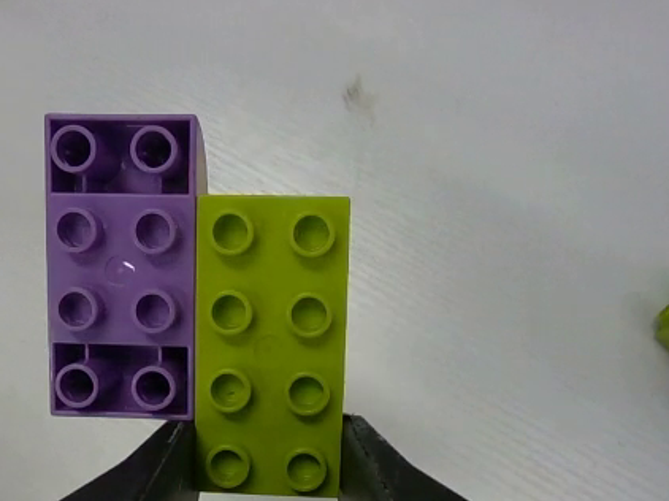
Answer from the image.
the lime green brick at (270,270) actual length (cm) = 6.1
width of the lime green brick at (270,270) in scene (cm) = 3.0
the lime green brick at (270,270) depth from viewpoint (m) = 0.126
